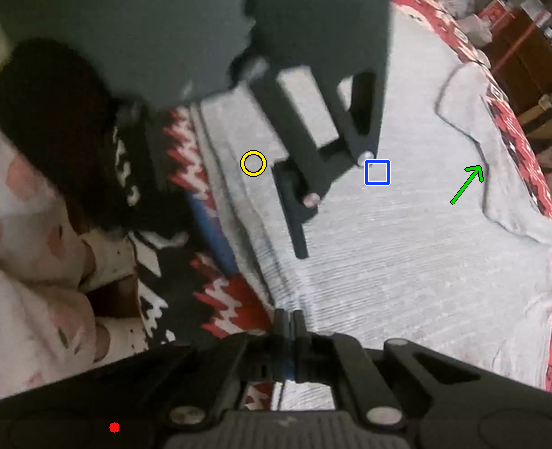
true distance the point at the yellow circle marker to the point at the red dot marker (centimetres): 18.4
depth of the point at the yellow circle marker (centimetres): 21.4
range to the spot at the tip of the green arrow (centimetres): 30.6
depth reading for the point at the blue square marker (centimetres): 24.7
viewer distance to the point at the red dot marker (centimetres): 4.7
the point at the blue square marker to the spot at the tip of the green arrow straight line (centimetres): 15.3
